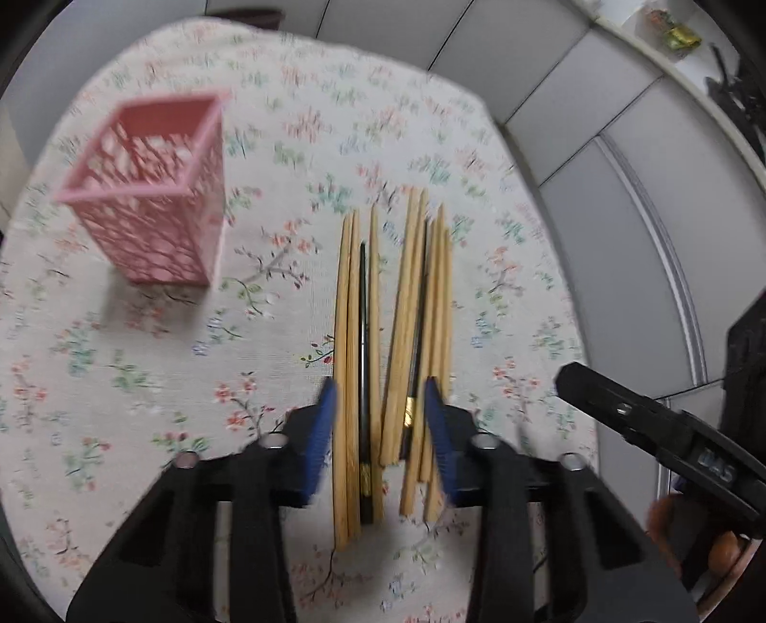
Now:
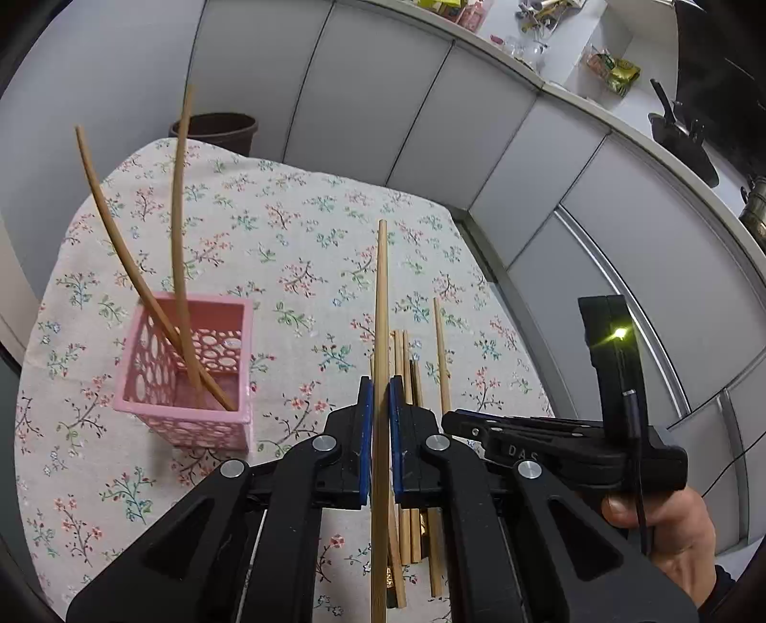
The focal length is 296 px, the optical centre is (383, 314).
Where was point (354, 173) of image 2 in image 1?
hidden
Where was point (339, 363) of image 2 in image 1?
[335, 205]
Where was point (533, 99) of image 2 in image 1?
[585, 30]
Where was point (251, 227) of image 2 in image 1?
[261, 82]
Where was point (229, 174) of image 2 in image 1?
[246, 44]
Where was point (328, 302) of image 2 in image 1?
[334, 150]
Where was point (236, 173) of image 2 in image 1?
[254, 44]
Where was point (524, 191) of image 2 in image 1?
[566, 113]
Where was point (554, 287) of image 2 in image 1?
[586, 212]
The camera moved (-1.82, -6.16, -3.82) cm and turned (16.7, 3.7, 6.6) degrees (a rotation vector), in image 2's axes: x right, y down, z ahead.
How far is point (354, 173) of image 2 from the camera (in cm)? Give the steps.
Match in image 1: hidden, so can't triangulate
Depth by eye ≈ 99.6 cm
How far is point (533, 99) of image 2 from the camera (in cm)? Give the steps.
Match in image 1: (585, 30)
Lens distortion: too large to triangulate
Depth by eye ≈ 79.5 cm
